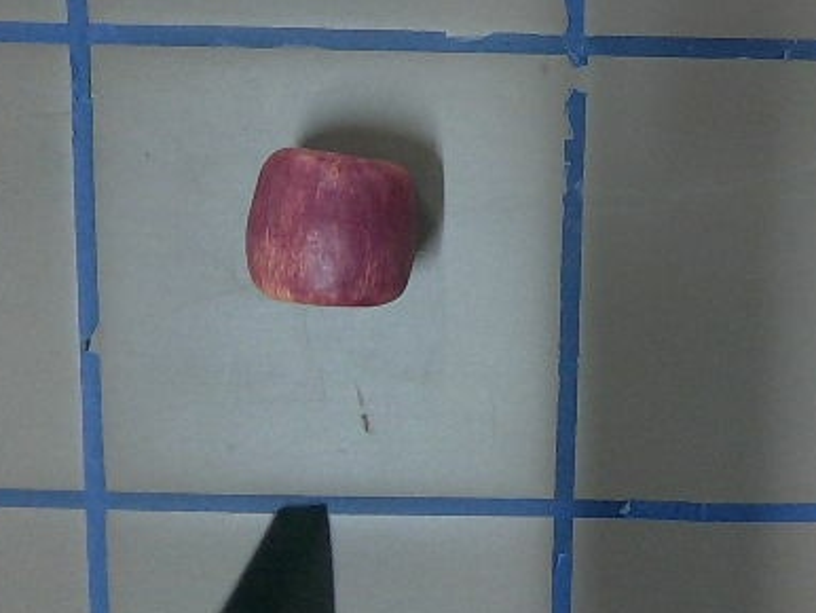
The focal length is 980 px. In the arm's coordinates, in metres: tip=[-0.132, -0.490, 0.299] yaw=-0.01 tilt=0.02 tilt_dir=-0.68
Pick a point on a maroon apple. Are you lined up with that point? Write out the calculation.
Maroon apple: at (335, 216)
Spot straight below the gripper: (568, 202)
Offset right in the picture ~ -0.103 m
Offset up in the picture ~ 0.006 m
Picture right, in the arm's axes = (cos(yaw), sin(yaw)) = (cos(-0.01), sin(-0.01)) = (1.000, -0.010)
Picture up, in the arm's axes = (-sin(yaw), cos(yaw)) = (0.010, 1.000)
Move = offset right * picture right + offset up * picture up = -0.103 * (1.000, -0.010) + 0.006 * (0.010, 1.000) = (-0.103, 0.007) m
New position = tip + move = (-0.132, -0.490) + (-0.103, 0.007) = (-0.235, -0.483) m
Distance to move = sqrt((-0.103)**2 + 0.007**2) = 0.103 m
Lined up (within 0.02 m)? 0.103 >= 0.02, so no
